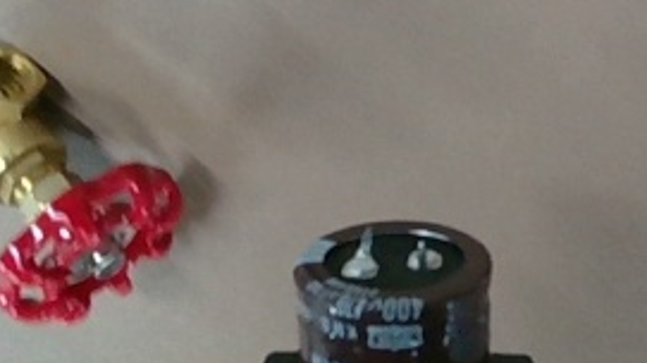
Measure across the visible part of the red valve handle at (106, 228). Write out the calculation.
Actual size ≈ 5.1 cm
Endpoints: (21, 318), (162, 170)
Size in the image = √((162 - 21)² + (318 - 170)²) = 204 px
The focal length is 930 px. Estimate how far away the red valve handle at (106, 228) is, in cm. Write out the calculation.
Distance from the camera = focal length × actual size / size in the image = 930 × 5.1 / 204 = 23.2 cm
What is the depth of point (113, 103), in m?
0.256
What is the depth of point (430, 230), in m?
0.149
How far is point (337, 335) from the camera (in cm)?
13.2
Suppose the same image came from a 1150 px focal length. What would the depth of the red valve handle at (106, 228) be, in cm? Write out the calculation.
Distance from the camera = focal length × actual size / size in the image = 1150 × 5.1 / 204 = 28.8 cm
